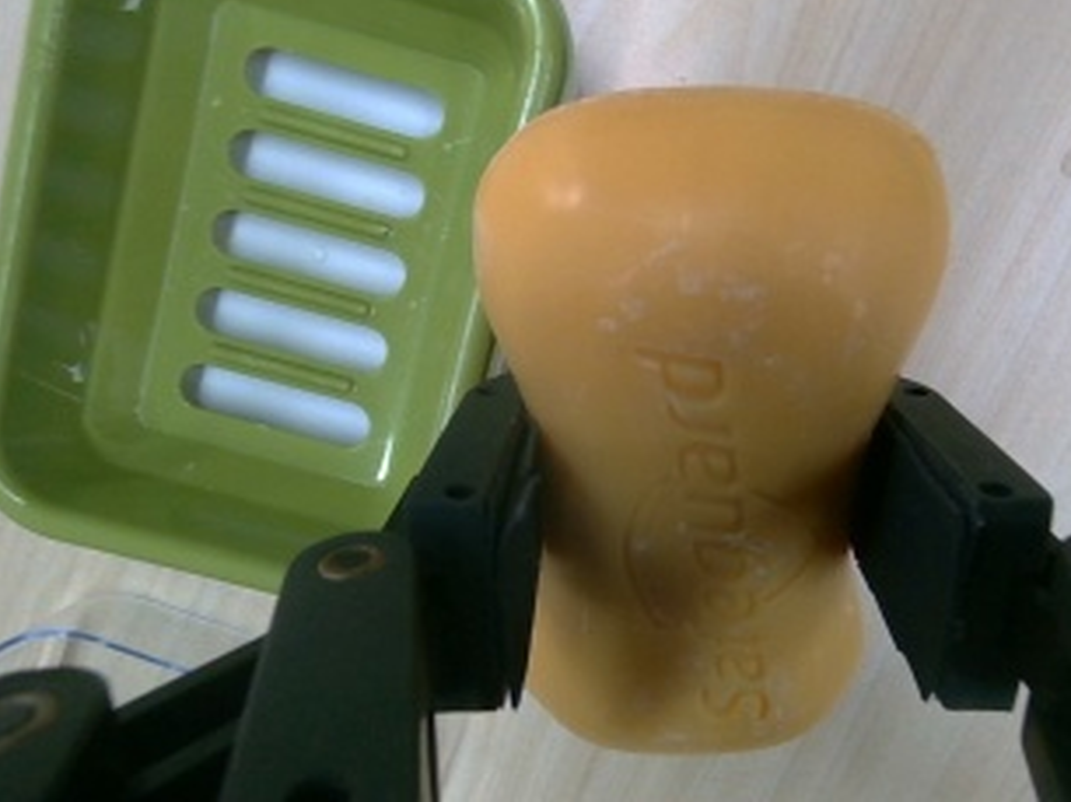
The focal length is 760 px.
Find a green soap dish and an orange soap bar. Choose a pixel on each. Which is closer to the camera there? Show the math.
Green soap dish: pixel (232, 337), depth ≈ 16.7 cm
Orange soap bar: pixel (712, 222), depth ≈ 6.6 cm
Comparison: 6.6 < 16.7
Closer: orange soap bar
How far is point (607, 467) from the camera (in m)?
0.078
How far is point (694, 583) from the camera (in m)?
0.083
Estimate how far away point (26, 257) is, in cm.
13.9
